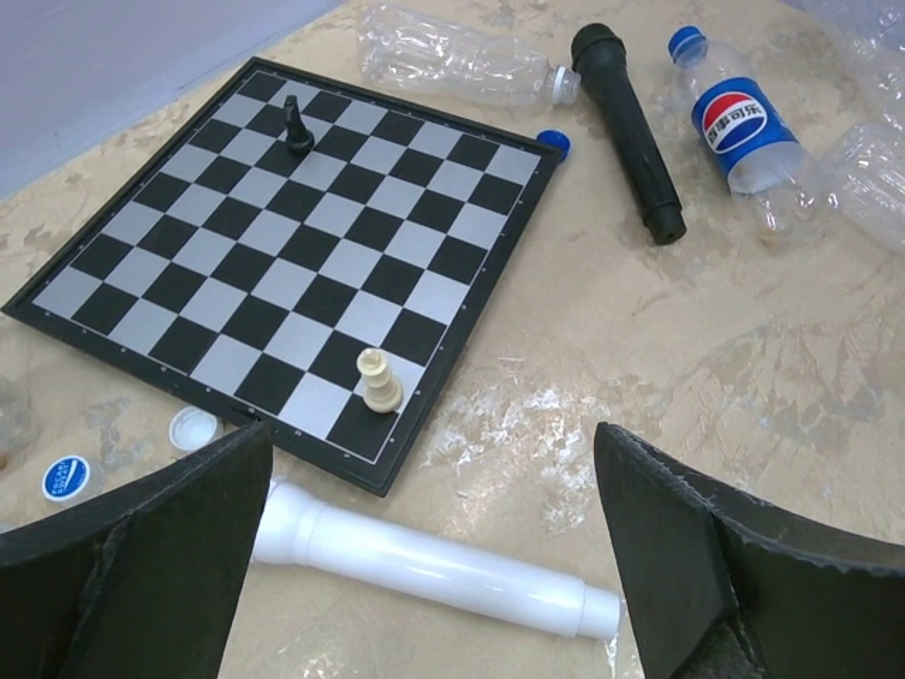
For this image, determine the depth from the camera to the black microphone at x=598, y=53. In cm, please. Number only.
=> 48.6
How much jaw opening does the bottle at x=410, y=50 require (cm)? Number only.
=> 6.0
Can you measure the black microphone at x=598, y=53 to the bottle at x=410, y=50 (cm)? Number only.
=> 17.4
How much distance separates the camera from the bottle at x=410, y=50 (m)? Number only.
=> 0.517
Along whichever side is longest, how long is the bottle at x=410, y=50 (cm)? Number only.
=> 22.0
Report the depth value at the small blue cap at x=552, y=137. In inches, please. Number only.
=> 18.6
